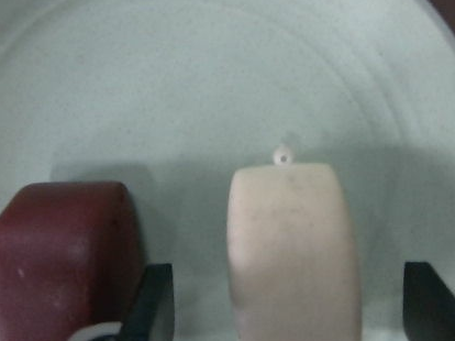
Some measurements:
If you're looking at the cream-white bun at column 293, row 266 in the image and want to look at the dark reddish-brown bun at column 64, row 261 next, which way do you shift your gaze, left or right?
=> left
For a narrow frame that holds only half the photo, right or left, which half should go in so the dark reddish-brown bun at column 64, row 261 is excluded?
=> right
